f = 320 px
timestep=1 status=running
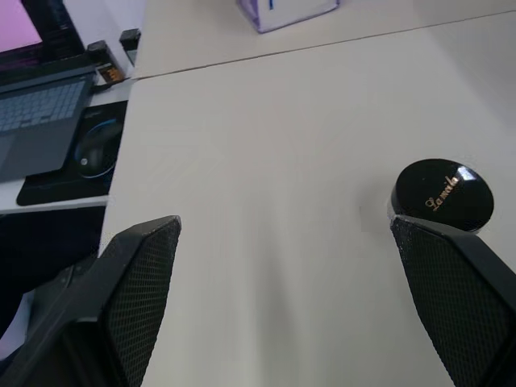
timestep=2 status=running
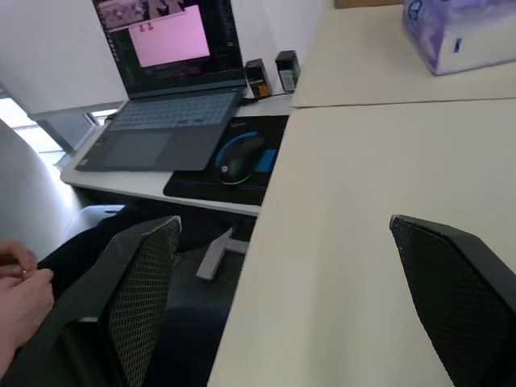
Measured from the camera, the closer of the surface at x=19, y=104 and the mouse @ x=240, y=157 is the mouse @ x=240, y=157.
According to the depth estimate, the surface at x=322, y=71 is 40 centimetres from the camera.
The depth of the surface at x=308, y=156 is 31 centimetres.
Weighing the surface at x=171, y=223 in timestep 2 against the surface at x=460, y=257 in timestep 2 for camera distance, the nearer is the surface at x=460, y=257 in timestep 2.
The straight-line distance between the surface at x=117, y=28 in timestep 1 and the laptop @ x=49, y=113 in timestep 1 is 21 centimetres.
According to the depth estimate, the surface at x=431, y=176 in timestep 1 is 18 centimetres from the camera.
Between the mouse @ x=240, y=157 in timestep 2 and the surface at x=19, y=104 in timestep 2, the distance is 96 centimetres.
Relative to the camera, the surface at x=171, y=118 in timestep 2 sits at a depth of 70 centimetres.
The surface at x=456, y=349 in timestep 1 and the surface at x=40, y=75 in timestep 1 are 78 centimetres apart.
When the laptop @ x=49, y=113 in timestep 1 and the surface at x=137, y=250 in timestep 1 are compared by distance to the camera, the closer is the surface at x=137, y=250 in timestep 1.
